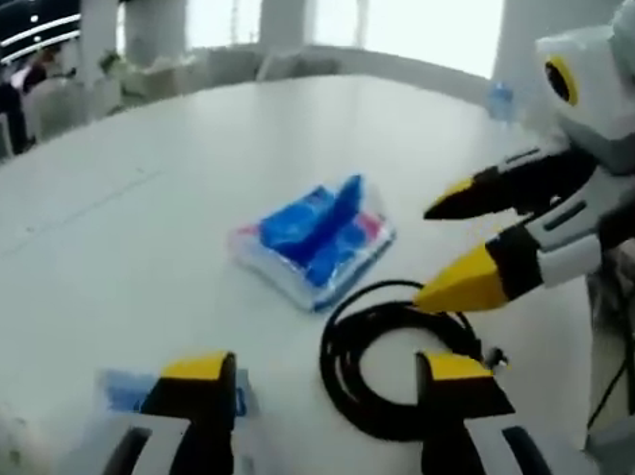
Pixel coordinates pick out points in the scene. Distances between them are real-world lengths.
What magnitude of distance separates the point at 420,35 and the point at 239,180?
7.128ft

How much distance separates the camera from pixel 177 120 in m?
0.593

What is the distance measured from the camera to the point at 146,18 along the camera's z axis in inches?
131.69

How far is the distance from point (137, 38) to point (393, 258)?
6.345 meters

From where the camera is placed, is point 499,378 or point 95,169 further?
point 95,169

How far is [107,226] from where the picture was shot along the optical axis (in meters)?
0.261

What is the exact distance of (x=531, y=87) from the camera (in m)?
1.347

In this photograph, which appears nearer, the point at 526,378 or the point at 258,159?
the point at 526,378

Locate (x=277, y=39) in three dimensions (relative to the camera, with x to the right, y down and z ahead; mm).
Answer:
(-414, -2000, 2393)

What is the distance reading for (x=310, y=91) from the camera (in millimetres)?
954

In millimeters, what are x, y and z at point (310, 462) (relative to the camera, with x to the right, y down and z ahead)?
(-5, 121, 119)

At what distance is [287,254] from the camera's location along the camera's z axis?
215 millimetres

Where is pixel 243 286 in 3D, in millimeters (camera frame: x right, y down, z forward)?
(-58, 39, 218)

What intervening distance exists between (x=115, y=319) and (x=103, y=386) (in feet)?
0.220

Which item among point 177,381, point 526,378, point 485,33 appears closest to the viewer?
point 177,381

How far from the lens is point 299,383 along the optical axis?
0.159m

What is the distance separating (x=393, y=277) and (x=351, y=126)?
0.450 metres

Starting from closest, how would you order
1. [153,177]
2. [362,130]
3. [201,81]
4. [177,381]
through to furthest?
1. [177,381]
2. [153,177]
3. [362,130]
4. [201,81]

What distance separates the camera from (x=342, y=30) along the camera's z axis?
79.64 inches

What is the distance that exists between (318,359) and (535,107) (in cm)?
215.2

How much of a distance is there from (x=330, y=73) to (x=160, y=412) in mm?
2646

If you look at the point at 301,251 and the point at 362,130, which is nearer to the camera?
the point at 301,251

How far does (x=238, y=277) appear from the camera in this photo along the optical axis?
0.225 meters
